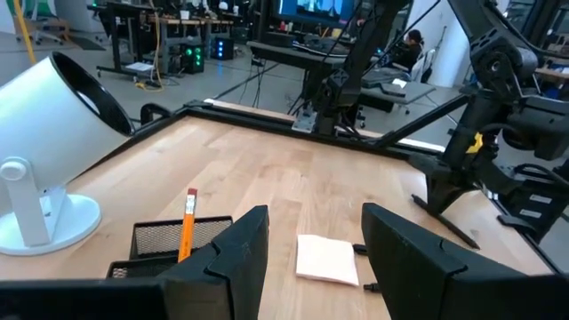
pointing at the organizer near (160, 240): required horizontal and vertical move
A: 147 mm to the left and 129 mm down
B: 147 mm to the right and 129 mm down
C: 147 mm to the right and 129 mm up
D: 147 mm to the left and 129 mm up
A

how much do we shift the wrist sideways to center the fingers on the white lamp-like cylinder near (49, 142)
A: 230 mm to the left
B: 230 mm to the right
A

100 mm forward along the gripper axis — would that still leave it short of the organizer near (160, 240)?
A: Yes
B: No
A

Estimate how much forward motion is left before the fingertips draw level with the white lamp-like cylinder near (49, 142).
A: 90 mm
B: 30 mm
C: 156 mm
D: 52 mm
C

